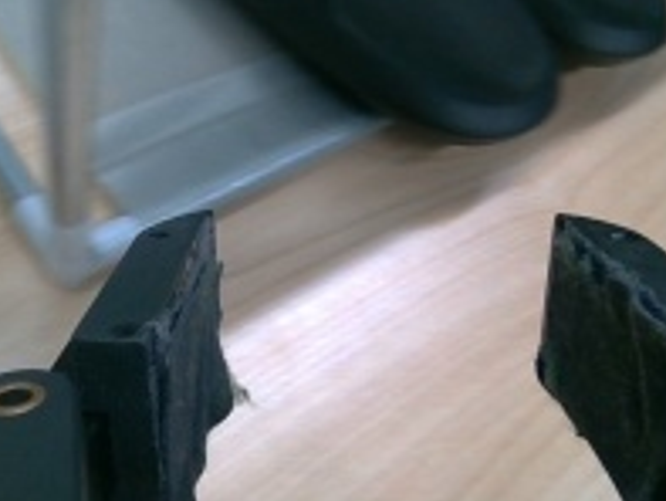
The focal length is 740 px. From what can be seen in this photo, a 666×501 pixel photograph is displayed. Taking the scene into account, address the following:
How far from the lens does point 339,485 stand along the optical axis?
0.21 metres

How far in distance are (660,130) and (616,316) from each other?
0.914 ft

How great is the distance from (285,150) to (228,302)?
0.06 m

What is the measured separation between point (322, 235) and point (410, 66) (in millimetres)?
64

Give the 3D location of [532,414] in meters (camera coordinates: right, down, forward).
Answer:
(0.065, 0.053, 0.240)

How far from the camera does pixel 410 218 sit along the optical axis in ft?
0.86

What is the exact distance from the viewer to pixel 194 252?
0.10 m

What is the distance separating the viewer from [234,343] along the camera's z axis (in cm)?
21.9

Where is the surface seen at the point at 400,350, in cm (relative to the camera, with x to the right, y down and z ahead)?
(2.1, 3.2, 23.6)

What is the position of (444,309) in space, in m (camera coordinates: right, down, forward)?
(0.037, 0.020, 0.249)

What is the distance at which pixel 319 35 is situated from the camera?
0.25m

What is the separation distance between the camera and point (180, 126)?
0.24 meters

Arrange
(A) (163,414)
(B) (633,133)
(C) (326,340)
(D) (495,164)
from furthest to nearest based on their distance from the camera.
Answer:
(B) (633,133), (D) (495,164), (C) (326,340), (A) (163,414)

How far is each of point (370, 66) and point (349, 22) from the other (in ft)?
0.05

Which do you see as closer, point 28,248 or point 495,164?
point 28,248

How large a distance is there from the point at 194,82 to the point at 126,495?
19.7 centimetres

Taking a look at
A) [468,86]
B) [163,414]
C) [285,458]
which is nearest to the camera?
[163,414]

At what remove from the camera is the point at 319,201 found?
0.25m

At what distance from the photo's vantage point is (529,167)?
0.971 ft

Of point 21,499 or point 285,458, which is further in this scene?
point 285,458

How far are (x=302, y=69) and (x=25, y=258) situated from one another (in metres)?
0.12

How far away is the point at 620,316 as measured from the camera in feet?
0.29

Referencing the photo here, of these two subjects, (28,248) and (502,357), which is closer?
(28,248)
